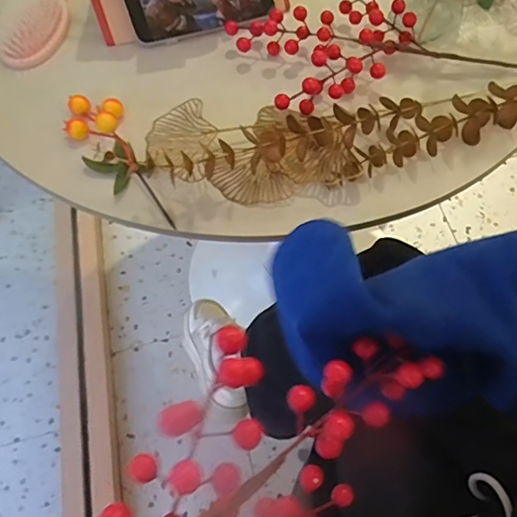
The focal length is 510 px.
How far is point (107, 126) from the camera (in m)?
0.424
